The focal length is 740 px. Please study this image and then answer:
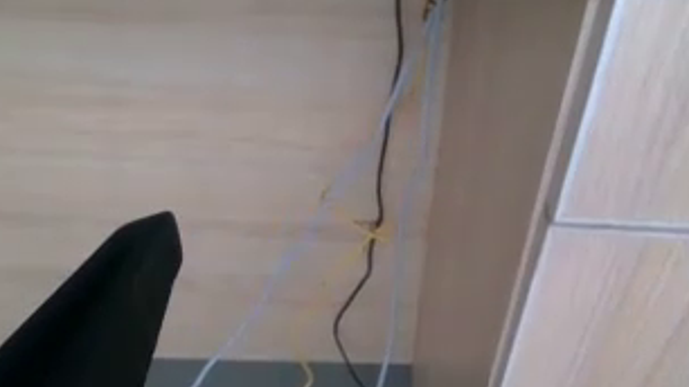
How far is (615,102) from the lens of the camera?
31.2cm

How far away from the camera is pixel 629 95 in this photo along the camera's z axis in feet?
1.017

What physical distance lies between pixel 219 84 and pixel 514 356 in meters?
0.600

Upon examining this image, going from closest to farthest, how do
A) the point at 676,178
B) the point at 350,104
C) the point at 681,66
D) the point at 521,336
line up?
the point at 681,66
the point at 676,178
the point at 521,336
the point at 350,104

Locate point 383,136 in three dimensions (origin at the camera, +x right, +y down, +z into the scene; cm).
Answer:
(5.6, -7.0, 96.1)

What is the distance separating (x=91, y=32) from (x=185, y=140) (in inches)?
6.56

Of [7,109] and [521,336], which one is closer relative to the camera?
[521,336]

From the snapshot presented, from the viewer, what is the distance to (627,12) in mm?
284

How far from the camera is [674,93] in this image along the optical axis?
1.009ft

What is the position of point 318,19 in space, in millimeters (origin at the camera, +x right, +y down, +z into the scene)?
(-22, -190, 869)

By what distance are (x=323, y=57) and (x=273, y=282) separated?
39.9cm

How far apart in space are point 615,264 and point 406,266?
0.737 meters

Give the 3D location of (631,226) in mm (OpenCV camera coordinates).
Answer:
(142, 16, 360)

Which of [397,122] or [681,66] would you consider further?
[397,122]

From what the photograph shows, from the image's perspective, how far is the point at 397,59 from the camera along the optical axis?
2.923 feet

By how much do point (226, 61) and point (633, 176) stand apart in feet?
2.128

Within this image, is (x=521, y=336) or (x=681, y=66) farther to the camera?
(x=521, y=336)

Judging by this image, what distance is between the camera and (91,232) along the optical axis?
1.114m

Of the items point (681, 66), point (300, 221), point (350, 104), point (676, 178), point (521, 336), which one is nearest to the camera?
point (681, 66)

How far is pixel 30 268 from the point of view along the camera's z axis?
3.863 feet

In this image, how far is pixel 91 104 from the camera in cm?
96.8

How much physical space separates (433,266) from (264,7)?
0.343m

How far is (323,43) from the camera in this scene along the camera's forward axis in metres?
0.887
